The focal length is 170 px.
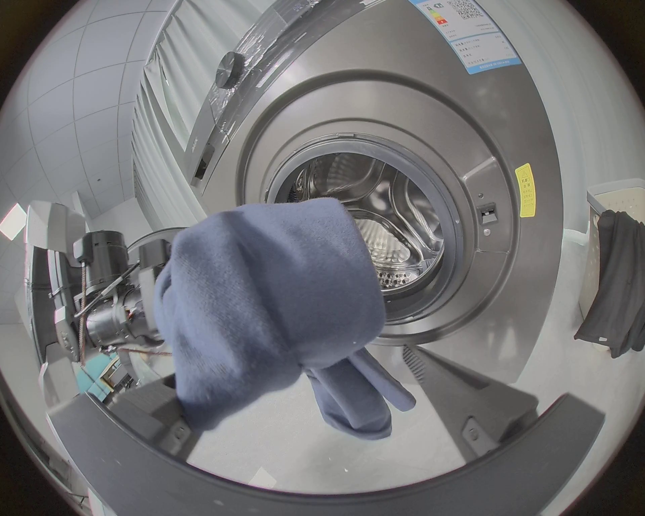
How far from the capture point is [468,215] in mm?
152

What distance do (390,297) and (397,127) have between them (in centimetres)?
30.3

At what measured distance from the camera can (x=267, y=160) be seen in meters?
0.241

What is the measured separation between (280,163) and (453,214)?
236 millimetres

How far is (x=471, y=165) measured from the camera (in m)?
0.126

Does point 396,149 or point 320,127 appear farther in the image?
point 320,127

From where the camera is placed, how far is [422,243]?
1.561 feet

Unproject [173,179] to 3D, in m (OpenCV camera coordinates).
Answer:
(-1.240, -0.646, 1.103)

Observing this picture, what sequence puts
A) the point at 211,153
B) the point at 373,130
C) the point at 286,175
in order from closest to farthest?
1. the point at 373,130
2. the point at 286,175
3. the point at 211,153

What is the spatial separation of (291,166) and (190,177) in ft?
0.967

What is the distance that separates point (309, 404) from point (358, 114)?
751 millimetres

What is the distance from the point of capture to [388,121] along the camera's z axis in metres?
0.145

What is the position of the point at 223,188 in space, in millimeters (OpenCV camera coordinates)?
(-200, -139, 311)

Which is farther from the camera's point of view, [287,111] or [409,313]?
[409,313]

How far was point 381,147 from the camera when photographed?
16.0 centimetres

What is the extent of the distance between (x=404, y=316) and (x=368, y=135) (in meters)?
0.271

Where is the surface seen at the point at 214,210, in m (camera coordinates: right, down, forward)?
(-0.264, -0.114, 0.376)

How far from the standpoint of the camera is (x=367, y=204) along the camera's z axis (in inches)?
19.35

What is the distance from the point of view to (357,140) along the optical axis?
0.166 m

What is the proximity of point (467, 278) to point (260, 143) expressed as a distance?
0.346 metres

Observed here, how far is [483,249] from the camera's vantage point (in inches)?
6.29

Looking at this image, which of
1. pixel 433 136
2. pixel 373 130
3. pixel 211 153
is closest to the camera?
pixel 433 136

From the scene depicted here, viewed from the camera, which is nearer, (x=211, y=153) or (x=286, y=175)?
(x=286, y=175)
